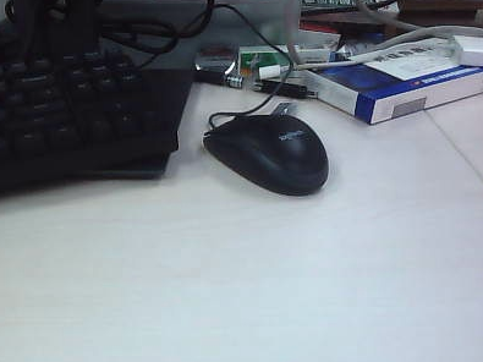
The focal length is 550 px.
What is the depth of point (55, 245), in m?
0.356
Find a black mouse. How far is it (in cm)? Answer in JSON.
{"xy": [276, 151], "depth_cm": 38.8}
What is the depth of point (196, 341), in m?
0.286
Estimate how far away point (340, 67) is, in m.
0.533
